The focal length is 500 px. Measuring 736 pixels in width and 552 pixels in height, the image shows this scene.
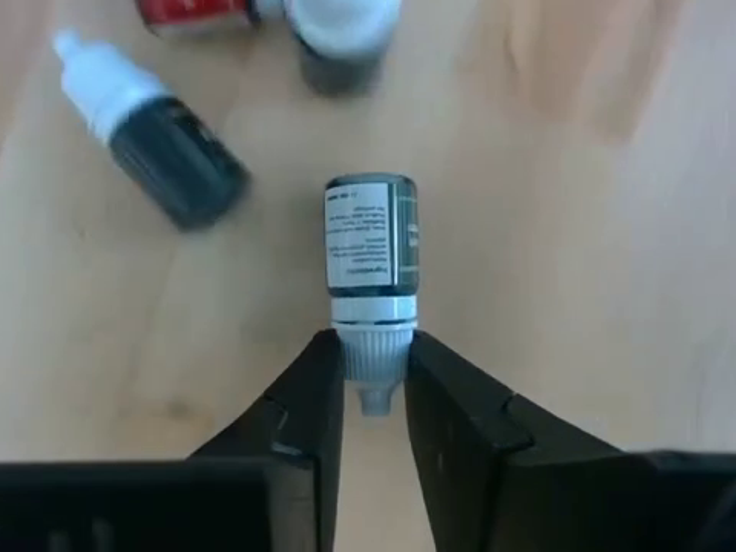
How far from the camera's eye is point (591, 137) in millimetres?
117

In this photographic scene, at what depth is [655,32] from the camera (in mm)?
117

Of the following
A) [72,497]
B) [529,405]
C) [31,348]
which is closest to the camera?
[72,497]

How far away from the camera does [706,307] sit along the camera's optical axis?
0.393 ft

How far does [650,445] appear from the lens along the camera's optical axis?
120 millimetres

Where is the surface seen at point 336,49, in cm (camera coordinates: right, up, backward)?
(-0.5, 3.9, -8.5)

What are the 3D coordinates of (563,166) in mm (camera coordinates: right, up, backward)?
(44, 25, -117)

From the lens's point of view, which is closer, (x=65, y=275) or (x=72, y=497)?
(x=72, y=497)

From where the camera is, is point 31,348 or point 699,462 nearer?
point 699,462

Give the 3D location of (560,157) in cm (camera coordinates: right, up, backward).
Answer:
(4.4, 2.7, -11.7)

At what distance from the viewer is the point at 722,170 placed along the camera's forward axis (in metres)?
0.119

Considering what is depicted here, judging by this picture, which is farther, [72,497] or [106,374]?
[106,374]

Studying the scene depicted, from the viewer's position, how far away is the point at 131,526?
0.035m

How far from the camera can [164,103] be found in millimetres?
95

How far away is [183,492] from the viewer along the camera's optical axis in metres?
0.034

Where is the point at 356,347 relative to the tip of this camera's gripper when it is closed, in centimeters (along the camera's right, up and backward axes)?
(-0.5, 0.5, 1.2)

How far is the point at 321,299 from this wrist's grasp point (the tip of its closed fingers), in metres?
0.019

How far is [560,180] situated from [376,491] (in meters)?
0.083

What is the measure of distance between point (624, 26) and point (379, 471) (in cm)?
11.6

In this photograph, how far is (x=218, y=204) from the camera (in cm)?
10.1

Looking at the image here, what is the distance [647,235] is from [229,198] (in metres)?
0.095

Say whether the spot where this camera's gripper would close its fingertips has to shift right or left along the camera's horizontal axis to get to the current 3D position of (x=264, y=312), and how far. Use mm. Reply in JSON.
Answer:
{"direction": "left", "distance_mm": 27}

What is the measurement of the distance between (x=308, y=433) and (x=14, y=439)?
90 millimetres

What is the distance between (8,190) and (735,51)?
0.169 m

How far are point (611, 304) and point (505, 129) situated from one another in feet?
0.154

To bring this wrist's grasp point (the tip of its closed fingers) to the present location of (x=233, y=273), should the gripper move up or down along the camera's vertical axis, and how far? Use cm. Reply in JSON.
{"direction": "up", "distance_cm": 1.9}

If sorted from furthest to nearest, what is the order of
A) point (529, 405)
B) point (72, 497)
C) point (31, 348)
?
point (31, 348) > point (529, 405) > point (72, 497)
